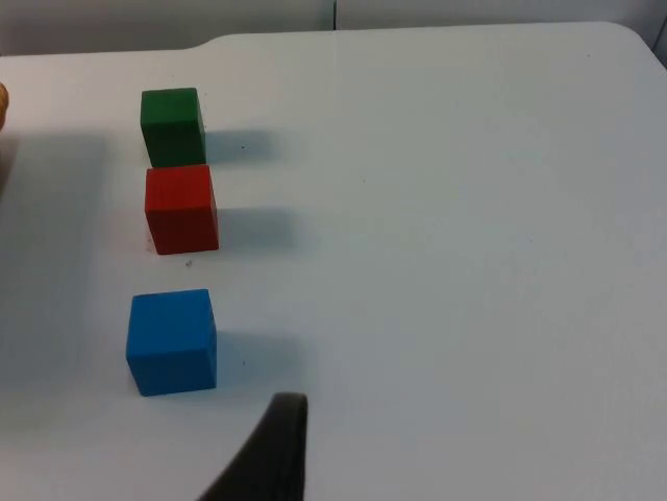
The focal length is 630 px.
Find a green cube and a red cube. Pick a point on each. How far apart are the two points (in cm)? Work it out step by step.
Green cube: at (172, 125), depth ≈ 55.0 cm
Red cube: at (182, 207), depth ≈ 48.3 cm
Difference in the image plane ≈ 8.0 cm
Depth difference = 55.0 − 48.3 = 6.7 cm
Total distance = √(difference in the image plane² + depth difference²) = √(8.0² + 6.7²) = 10.4 cm
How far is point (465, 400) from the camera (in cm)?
43.1
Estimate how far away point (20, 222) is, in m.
0.539
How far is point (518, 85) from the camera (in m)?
0.688
